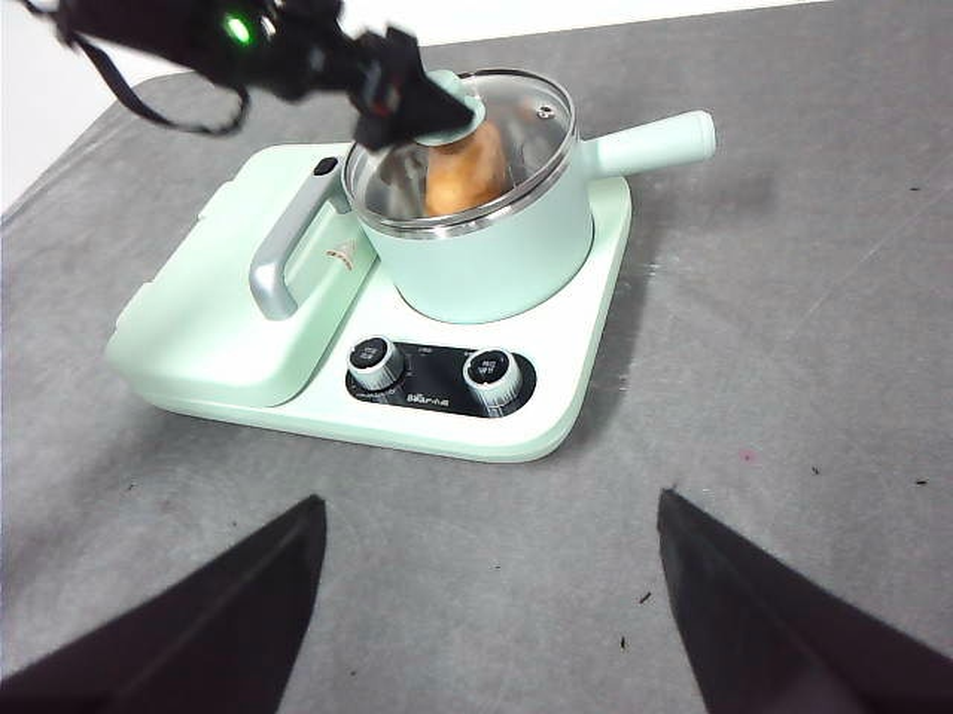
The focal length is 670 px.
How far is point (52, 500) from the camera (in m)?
0.537
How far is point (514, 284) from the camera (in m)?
0.430
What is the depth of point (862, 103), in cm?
57.1
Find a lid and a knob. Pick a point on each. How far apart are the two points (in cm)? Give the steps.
Lid: pixel (530, 110), depth ~ 43.6 cm
Knob: pixel (375, 363), depth ~ 43.1 cm
Difference in the image plane ~ 19.2 cm
Depth difference = 43.6 - 43.1 = 0.5 cm
Total distance = sqrt(difference in the image plane**2 + depth difference**2) = sqrt(19.2**2 + 0.5**2) = 19.2 cm
